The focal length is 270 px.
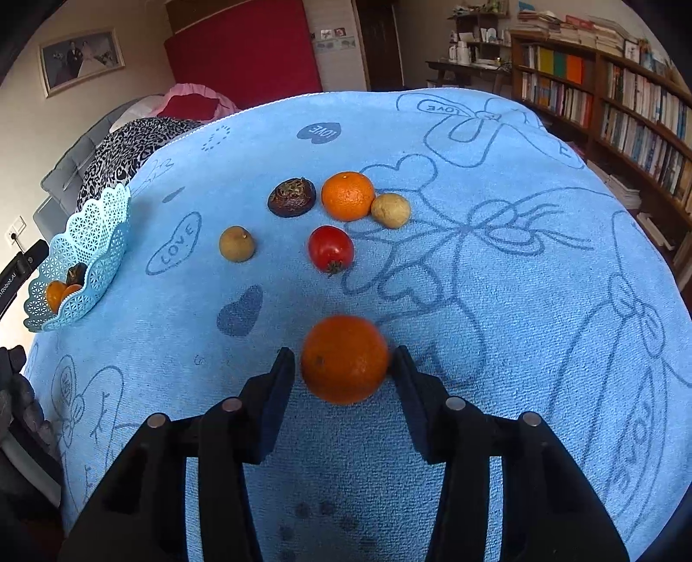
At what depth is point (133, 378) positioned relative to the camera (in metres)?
0.14

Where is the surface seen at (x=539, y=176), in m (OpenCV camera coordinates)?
(0.200, -0.111, 0.200)

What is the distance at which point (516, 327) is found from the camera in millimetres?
121

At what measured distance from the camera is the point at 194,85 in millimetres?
1574

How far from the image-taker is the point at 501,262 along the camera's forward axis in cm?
14.9

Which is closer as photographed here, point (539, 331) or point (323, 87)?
point (539, 331)

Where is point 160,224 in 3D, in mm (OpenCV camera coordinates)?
(-211, -71, 249)

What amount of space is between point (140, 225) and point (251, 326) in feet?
0.83

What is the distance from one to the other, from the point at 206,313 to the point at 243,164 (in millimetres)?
222

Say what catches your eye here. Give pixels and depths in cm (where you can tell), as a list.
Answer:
- towel (498, 281): 14.0 cm
- tan fruit (390, 211): 17.0 cm
- orange (345, 359): 9.9 cm
- red tomato (331, 249): 15.1 cm
- basket (87, 247)
- dark brown fruit (292, 198): 19.9 cm

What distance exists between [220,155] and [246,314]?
0.30 metres

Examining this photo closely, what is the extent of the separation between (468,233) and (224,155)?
1.127 feet

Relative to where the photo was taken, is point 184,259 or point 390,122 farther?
point 390,122

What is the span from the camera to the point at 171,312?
167 mm

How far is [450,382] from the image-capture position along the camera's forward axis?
0.11 metres

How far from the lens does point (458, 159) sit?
22.6 cm

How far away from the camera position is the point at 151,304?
0.17 meters

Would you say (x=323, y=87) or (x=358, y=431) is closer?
(x=358, y=431)
